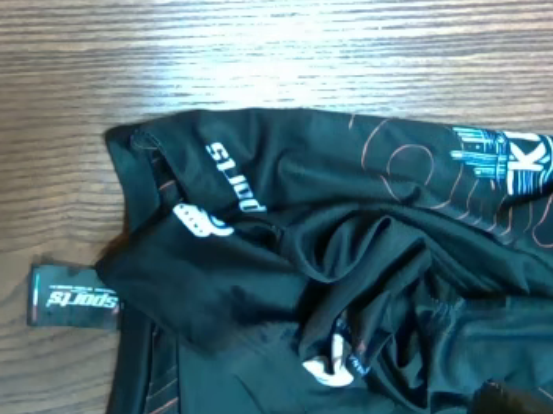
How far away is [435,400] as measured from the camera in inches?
11.00

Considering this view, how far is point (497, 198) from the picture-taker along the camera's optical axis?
10.72 inches

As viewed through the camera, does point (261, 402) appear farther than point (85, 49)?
Yes

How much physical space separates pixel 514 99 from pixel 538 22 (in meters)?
0.039

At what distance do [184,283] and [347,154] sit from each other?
100mm

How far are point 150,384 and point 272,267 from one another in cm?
8.7

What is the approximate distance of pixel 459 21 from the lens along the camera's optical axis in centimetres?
25.9

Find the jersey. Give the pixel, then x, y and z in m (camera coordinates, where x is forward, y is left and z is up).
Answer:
(402,311), at (0.269, -0.064, -0.054)

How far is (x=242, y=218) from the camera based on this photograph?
243mm

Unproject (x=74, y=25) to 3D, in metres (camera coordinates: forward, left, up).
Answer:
(0.218, 0.089, 0.080)

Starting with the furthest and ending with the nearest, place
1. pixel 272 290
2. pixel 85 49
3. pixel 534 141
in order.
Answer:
pixel 534 141
pixel 272 290
pixel 85 49

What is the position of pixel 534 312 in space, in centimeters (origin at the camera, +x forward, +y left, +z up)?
(27.5, -13.3, -5.5)

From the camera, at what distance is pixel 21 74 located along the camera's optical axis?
216 millimetres

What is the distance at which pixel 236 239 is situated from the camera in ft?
0.788

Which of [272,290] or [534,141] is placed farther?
[534,141]

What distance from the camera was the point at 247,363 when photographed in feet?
0.821

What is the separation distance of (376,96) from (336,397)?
0.157 metres

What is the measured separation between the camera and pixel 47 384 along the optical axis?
0.788 feet

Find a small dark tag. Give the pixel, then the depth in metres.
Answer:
(74, 298), 0.235 metres
